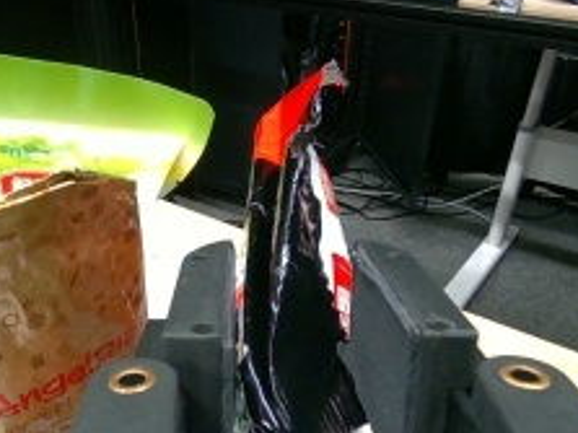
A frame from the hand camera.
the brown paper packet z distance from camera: 18.8 centimetres
